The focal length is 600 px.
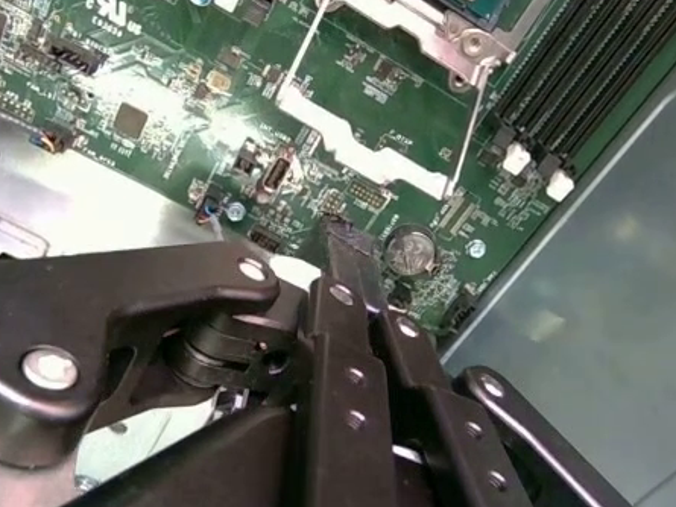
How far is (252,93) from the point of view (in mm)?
225

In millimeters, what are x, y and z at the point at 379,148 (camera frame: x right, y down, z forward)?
(15, -40, 236)

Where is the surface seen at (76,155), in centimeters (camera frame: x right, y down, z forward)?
(-10.9, -4.1, 24.6)

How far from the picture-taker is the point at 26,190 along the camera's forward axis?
0.826 ft

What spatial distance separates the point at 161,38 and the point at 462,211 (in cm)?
13.3

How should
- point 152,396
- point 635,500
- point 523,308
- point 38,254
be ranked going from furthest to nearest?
point 38,254
point 523,308
point 635,500
point 152,396

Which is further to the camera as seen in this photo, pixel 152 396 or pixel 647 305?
pixel 647 305

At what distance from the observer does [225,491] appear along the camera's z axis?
68mm

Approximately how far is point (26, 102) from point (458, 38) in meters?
0.160

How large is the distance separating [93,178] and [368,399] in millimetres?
199

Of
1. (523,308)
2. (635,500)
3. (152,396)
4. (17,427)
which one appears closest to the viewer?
(17,427)

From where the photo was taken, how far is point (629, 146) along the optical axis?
0.232 meters

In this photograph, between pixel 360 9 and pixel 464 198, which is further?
pixel 464 198

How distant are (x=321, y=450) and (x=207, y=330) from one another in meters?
0.043

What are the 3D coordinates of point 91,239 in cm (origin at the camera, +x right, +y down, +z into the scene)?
(-11.1, -0.6, 26.3)

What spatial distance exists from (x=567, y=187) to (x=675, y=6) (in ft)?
0.222

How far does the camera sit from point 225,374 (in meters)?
0.110

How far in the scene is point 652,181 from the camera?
8.35 inches

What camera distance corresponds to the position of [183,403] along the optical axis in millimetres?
108

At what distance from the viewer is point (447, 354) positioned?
272 mm

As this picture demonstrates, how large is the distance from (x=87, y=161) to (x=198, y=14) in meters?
0.075

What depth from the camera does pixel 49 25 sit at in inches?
8.31

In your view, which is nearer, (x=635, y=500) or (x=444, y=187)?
(x=635, y=500)
